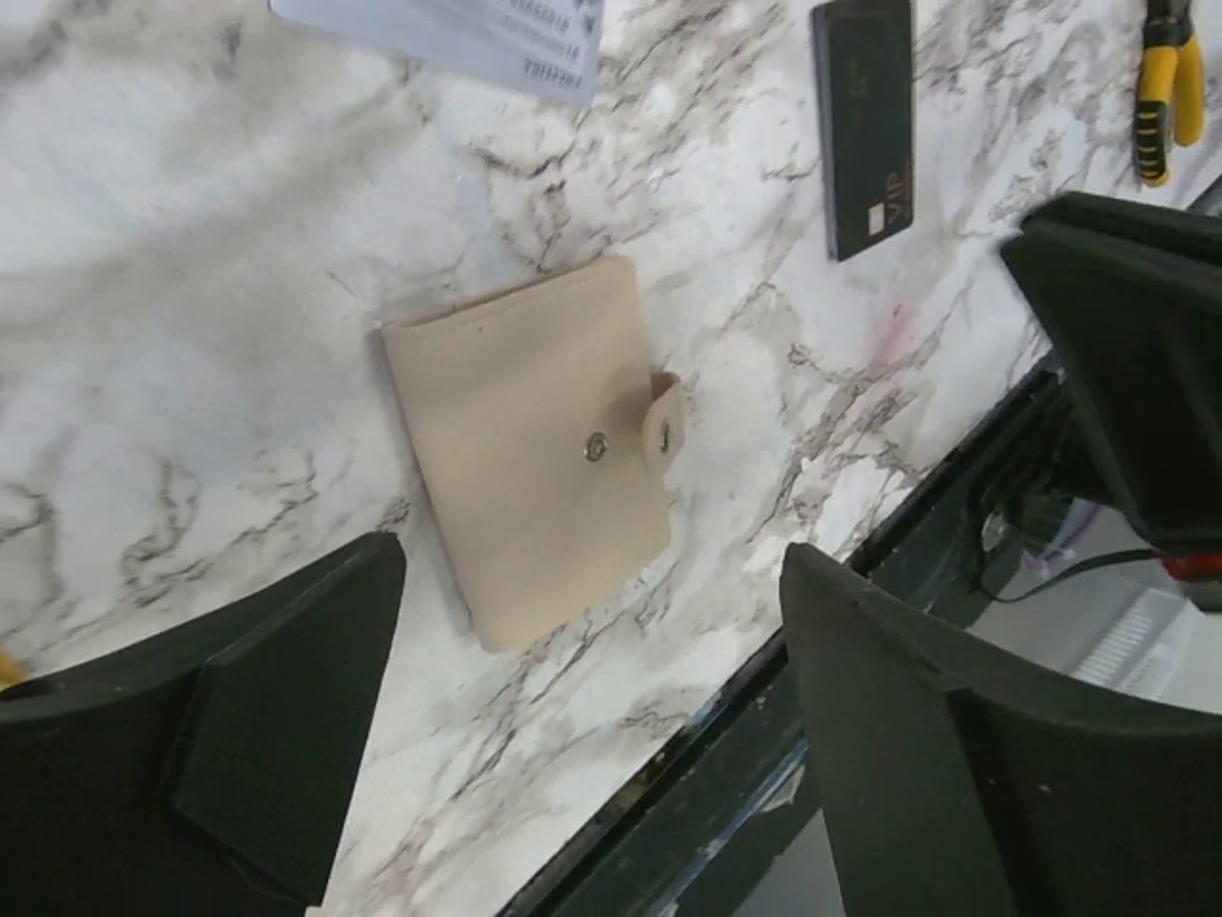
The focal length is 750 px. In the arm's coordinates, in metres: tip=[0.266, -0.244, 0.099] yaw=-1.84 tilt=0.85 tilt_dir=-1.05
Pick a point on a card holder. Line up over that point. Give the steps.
Card holder: pixel (545, 428)
Where the gripper would land: (435, 478)
Gap right in the image ≈ 0.032 m
Gap up in the image ≈ 0.010 m
Image right, in the arm's axes = (cos(yaw), sin(yaw)) = (cos(-1.84), sin(-1.84)) = (-0.266, -0.964)
Image up, in the arm's axes = (-sin(yaw), cos(yaw)) = (0.964, -0.266)
Move = gap right × image right + gap up × image up = 0.032 × (-0.266, -0.964) + 0.010 × (0.964, -0.266) = (0.001, -0.034) m
New position = tip + move = (0.266, -0.244) + (0.001, -0.034) = (0.267, -0.278) m
Length of the move = √(0.001² + (-0.034)²) = 0.034 m
Lined up to begin with (within 0.02 m)? 0.034 ≥ 0.02, so no
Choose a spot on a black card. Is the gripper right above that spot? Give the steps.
Black card: pixel (863, 37)
Where the gripper would land: (435, 478)
Gap right in the image ≈ 0.179 m
Gap up in the image ≈ 0.128 m
Image right, in the arm's axes = (cos(yaw), sin(yaw)) = (cos(-1.84), sin(-1.84)) = (-0.266, -0.964)
Image up, in the arm's axes = (-sin(yaw), cos(yaw)) = (0.964, -0.266)
Move = gap right × image right + gap up × image up = 0.179 × (-0.266, -0.964) + 0.128 × (0.964, -0.266) = (0.076, -0.207) m
New position = tip + move = (0.266, -0.244) + (0.076, -0.207) = (0.342, -0.451) m
Length of the move = √(0.076² + (-0.207)²) = 0.221 m
Lined up (within 0.02 m)? 0.221 ≥ 0.02, so no
